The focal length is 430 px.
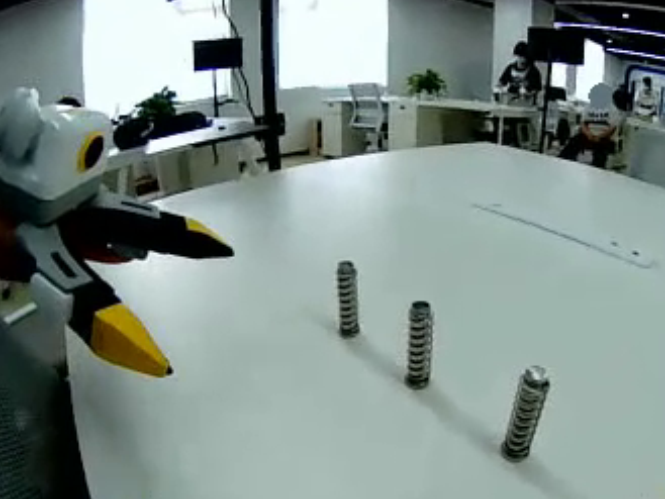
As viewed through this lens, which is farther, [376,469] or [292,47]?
[292,47]

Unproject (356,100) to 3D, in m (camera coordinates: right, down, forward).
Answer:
(0.210, -1.588, 4.328)

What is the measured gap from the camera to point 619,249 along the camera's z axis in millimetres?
456

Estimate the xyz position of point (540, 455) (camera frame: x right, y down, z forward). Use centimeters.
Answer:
(11.3, 11.2, 19.4)

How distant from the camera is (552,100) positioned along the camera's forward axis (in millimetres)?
3517

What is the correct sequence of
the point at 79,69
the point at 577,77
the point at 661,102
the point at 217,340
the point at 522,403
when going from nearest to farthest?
the point at 522,403
the point at 217,340
the point at 79,69
the point at 661,102
the point at 577,77

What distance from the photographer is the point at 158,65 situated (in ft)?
12.74

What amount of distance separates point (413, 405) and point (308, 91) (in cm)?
496.7

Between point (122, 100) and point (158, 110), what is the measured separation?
5.030ft

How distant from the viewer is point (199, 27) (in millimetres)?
3954

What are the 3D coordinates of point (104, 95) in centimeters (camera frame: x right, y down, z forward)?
(-233.9, -160.9, 368.9)

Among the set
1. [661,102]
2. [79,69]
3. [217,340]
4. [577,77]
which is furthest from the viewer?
[577,77]

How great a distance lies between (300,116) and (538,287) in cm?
479.1

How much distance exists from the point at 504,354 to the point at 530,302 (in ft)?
0.30

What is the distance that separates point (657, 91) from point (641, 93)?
0.27 meters

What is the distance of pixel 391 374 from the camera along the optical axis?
0.902ft

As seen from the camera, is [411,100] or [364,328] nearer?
[364,328]

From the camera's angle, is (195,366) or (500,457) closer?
(500,457)

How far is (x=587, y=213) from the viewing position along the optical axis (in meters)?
0.60

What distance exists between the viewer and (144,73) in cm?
384.0

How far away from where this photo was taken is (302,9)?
14.520 feet

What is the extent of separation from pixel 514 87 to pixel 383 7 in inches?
86.15

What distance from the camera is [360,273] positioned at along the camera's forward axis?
1.389ft
